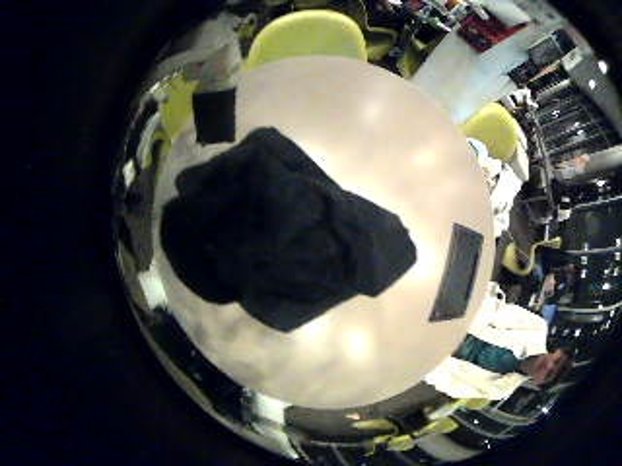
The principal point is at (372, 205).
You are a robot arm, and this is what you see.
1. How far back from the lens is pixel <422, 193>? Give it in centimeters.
28.4 cm
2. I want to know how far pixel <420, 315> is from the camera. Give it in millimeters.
249 mm
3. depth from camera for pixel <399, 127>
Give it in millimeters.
289 mm
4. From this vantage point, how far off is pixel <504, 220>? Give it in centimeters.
57.5 cm
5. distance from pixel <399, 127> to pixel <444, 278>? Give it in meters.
0.341 m
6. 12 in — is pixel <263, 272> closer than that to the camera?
Yep
